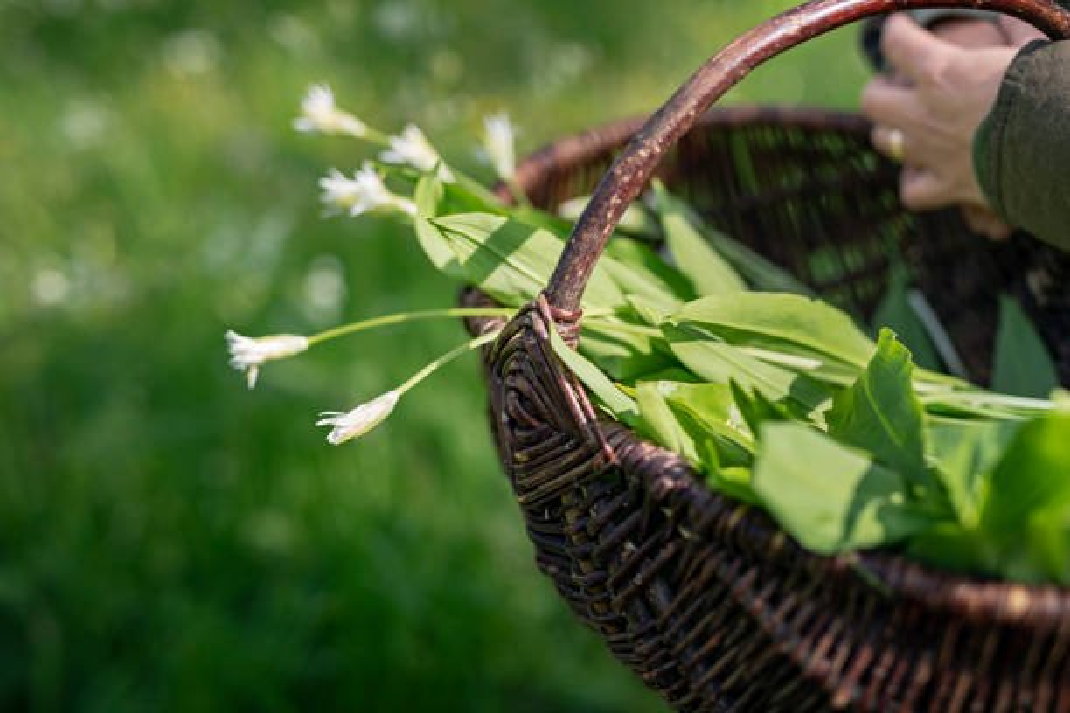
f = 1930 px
Input: open gripper how much for the white flower seen at [362, 193]? Give it in cm. Tell me briefly.
Output: Looks like 2.1 cm.
Input: distance camera the white flower seen at [362, 193]
Give it in cm. Tell me briefly.
Output: 76.3 cm, roughly.
Input: Can you measure the white flower seen at [362, 193] to the wild garlic leaf seen at [780, 325]? Give it in cm. Tell me briefly.
Output: 17.3 cm or so.
